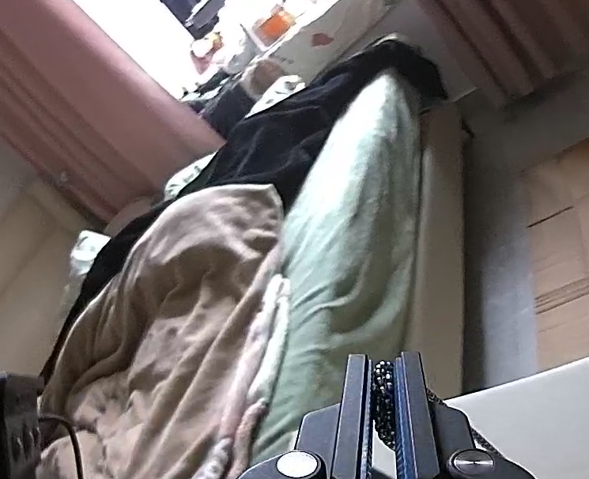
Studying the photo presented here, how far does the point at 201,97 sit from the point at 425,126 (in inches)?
52.57

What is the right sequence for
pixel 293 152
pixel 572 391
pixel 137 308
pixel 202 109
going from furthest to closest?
pixel 202 109
pixel 293 152
pixel 137 308
pixel 572 391

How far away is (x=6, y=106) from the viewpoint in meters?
2.11

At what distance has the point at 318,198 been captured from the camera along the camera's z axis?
913mm

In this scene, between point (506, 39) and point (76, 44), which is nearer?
point (506, 39)

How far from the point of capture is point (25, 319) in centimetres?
216.8

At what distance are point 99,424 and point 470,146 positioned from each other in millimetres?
1371

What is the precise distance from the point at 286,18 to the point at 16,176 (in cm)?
171.6

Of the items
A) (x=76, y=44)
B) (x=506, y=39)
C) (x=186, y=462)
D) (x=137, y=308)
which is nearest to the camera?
(x=186, y=462)

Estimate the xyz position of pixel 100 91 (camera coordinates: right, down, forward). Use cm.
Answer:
(-84.9, -62.4, 191.2)

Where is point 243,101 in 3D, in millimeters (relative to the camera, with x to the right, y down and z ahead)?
(-216, -548, 1896)

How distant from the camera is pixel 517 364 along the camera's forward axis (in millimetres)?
849

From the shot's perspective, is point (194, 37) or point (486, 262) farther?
point (194, 37)

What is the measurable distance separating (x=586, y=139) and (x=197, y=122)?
4.848 feet

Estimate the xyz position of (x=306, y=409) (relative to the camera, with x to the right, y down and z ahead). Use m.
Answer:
(0.009, 0.192, 0.531)

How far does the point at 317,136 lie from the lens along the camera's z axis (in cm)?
112.2

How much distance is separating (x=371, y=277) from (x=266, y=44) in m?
1.42

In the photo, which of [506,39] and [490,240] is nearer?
[490,240]

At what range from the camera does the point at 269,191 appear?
2.829 ft

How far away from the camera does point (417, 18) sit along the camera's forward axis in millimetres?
1457

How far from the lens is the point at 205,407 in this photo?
0.58 meters

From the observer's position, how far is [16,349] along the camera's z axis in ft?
6.79

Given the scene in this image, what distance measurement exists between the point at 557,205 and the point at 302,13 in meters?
1.47
